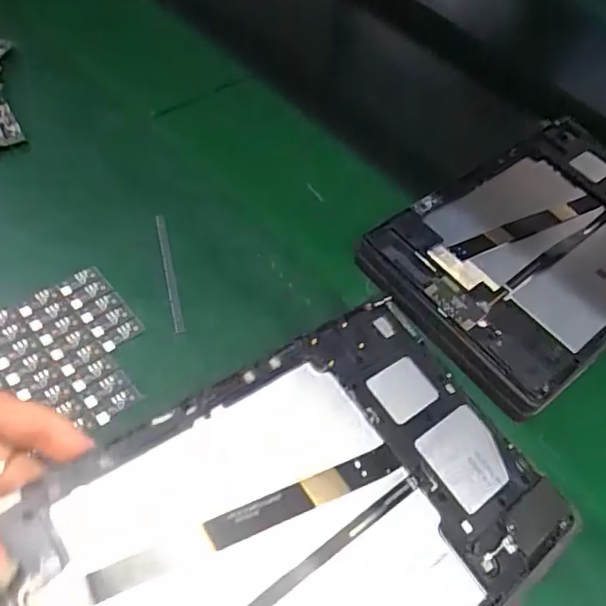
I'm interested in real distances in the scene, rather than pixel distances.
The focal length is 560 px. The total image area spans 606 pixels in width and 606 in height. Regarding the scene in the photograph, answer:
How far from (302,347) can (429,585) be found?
0.403 ft

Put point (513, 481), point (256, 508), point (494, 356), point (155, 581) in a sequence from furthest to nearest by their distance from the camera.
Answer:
point (494, 356), point (513, 481), point (256, 508), point (155, 581)

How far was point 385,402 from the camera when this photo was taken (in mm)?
287

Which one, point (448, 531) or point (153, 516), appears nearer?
point (153, 516)

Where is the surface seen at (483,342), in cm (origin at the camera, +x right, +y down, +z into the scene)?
(10.9, 2.4, 33.8)

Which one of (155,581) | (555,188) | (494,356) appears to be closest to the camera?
(155,581)

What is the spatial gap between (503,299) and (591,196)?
0.473ft

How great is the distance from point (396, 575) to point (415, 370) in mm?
103

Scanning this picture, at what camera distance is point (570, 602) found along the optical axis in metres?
0.275

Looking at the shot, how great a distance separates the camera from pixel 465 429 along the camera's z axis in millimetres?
289

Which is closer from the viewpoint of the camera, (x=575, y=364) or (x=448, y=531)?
(x=448, y=531)

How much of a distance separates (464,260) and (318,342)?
136mm

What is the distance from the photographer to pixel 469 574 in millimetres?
249

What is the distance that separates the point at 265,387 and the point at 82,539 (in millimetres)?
98

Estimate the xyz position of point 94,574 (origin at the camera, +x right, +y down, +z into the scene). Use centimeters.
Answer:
(-7.8, 10.2, 21.3)

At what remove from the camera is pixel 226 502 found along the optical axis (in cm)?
23.8

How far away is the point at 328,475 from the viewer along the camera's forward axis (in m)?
0.258

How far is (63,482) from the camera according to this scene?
22.6 centimetres

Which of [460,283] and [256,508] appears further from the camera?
[460,283]

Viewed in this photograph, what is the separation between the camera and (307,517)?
245 millimetres

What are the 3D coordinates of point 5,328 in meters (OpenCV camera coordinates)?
(-0.171, 0.015, 0.328)

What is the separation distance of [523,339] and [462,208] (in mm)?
112

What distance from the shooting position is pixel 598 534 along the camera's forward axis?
11.70 inches
